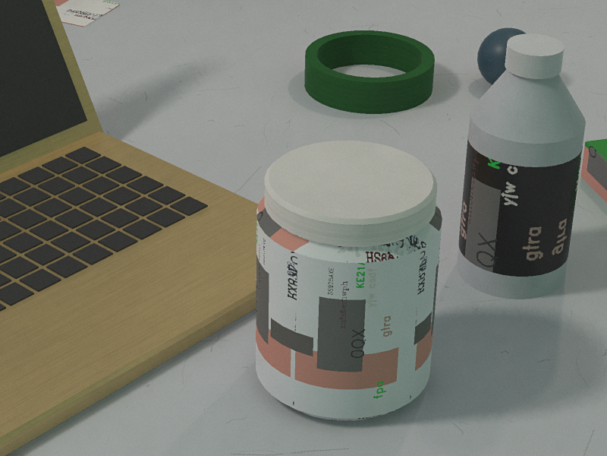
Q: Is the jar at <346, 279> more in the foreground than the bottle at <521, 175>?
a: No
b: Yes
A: b
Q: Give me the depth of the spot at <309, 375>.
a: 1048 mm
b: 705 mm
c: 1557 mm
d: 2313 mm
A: b
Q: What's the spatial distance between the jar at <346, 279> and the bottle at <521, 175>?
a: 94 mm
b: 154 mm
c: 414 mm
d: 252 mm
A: b
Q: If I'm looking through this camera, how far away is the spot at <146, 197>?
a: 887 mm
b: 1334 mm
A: a
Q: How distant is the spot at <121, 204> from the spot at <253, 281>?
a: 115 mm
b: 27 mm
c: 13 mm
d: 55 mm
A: a
